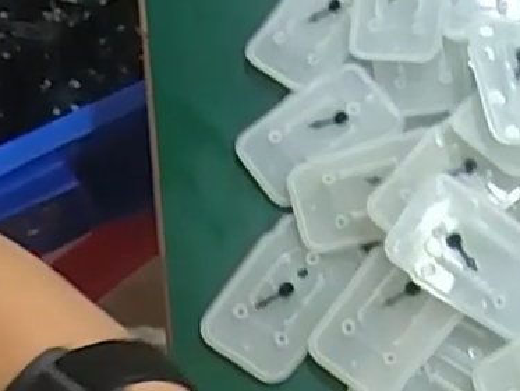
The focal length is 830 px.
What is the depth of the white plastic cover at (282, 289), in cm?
34.1
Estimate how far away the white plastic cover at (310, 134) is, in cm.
36.9
